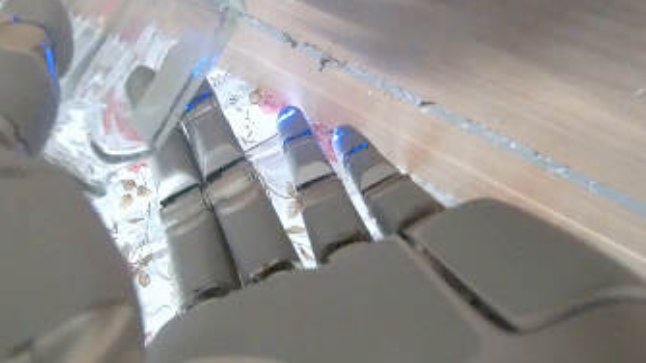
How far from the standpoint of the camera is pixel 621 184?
19.2 cm

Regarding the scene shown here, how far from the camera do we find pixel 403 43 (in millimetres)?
172

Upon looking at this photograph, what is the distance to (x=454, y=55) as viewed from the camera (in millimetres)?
159

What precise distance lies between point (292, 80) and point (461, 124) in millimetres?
173

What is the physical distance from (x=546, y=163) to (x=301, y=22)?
13.0cm

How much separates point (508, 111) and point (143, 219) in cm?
49.8

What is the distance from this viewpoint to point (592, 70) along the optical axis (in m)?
0.126

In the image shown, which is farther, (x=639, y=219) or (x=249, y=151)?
(x=249, y=151)

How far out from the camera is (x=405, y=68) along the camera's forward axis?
0.644 feet

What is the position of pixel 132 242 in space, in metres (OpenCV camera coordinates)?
(-0.260, 0.075, 0.557)

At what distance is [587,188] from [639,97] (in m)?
0.102

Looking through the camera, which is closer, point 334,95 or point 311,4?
point 311,4

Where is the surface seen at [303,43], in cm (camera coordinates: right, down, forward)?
(-1.2, -7.2, 24.2)

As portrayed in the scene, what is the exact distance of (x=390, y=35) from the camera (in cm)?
17.1

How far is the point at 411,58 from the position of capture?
18.2 centimetres

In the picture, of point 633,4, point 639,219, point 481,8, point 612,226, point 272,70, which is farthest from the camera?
point 272,70

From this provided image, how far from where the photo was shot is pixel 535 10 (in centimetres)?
11.3
